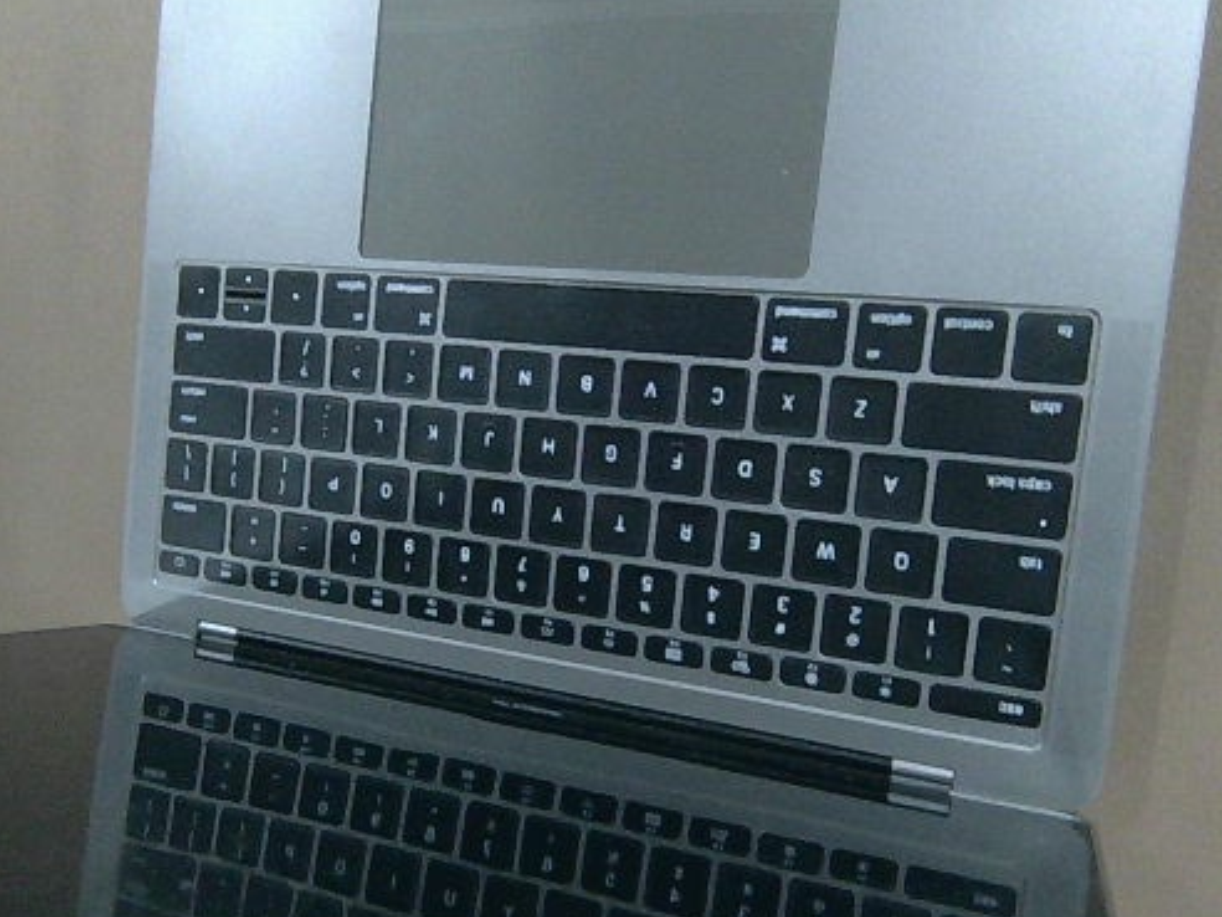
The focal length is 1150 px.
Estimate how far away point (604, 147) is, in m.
0.314
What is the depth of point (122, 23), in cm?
38.6
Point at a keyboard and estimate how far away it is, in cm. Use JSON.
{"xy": [793, 498], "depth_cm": 29.8}
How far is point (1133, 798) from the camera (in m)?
0.279
